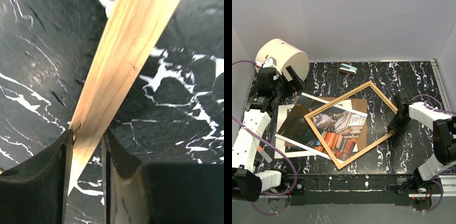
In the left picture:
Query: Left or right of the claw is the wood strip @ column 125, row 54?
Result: right
